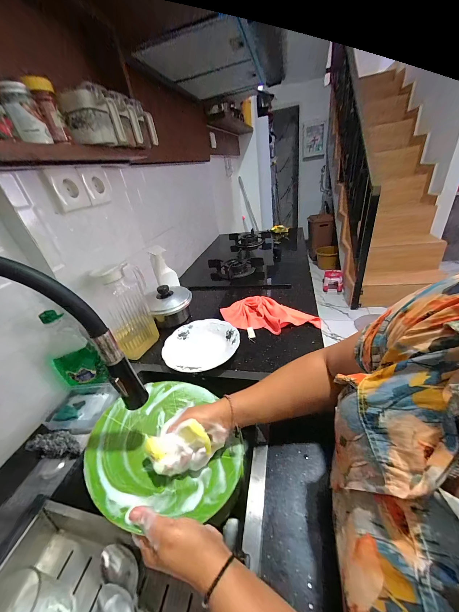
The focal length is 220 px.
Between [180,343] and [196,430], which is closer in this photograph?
[196,430]

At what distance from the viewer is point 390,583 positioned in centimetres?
15.9

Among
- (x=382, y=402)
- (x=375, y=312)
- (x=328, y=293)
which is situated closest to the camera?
(x=382, y=402)

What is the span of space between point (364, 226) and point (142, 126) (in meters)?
1.808

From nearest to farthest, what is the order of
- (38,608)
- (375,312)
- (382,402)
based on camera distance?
(382,402) → (38,608) → (375,312)

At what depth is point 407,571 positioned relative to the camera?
0.154 meters

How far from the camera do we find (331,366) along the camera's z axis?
37.0cm

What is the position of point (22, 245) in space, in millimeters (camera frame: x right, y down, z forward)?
(-425, -124, 460)

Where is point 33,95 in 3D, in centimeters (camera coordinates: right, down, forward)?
(-33.0, -35.3, 37.7)

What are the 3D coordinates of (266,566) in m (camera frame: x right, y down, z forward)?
(0.048, 0.333, 0.286)

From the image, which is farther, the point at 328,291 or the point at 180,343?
the point at 328,291

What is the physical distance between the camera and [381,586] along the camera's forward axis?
0.161m

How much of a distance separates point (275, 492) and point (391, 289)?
7.095 feet

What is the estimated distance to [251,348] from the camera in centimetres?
61.9

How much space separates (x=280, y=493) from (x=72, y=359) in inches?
19.76

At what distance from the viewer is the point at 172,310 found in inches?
28.45

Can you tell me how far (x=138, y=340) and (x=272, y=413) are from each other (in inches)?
17.36

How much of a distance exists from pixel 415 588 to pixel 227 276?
3.095 ft

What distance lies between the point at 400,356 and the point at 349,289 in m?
2.149

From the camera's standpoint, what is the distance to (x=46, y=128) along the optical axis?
38.8cm

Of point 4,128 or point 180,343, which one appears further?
point 180,343

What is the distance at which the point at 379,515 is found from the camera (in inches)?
7.73

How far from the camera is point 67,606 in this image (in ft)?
0.971
